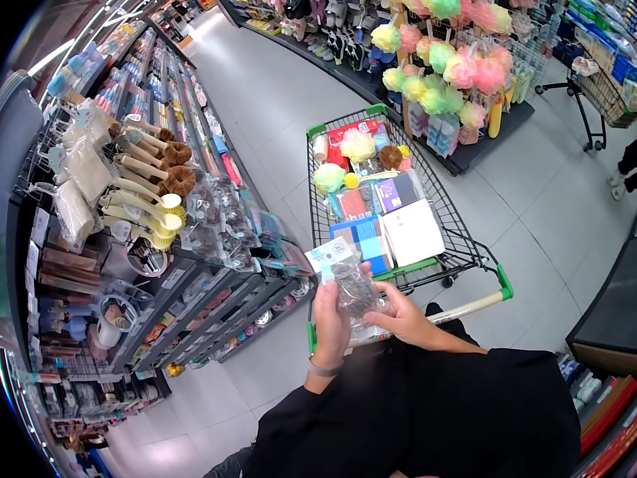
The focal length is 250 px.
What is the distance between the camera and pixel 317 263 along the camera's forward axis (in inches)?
14.52

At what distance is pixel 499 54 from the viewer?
534 mm

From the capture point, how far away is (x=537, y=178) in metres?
1.298

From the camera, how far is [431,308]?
639 mm

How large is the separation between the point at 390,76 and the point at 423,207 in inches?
28.45

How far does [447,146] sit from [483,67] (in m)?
0.667

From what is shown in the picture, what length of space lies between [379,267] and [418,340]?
1.574 ft

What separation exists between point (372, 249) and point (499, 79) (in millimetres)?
816

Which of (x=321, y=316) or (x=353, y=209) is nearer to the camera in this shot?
(x=321, y=316)

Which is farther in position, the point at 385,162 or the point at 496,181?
the point at 496,181

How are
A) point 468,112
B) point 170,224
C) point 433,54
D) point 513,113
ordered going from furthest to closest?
point 513,113 > point 468,112 > point 433,54 > point 170,224

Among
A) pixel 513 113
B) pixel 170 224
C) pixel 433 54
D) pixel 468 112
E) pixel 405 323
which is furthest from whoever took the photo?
pixel 513 113

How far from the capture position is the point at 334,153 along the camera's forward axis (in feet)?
3.268

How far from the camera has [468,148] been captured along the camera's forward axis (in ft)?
4.557

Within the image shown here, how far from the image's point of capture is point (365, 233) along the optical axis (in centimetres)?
81.5

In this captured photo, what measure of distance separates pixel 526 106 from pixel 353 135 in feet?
6.556

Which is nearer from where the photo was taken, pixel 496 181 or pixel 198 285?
pixel 198 285

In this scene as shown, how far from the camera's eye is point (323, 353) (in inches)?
14.39

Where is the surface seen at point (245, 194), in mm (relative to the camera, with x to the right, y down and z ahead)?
(-565, -337, 1810)

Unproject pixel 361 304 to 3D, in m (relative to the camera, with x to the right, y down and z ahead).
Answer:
(0.060, 0.094, 0.341)

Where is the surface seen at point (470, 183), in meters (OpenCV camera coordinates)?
(1.076, -0.398, 1.480)

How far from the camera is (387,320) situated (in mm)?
337

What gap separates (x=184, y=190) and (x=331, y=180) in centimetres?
52.3
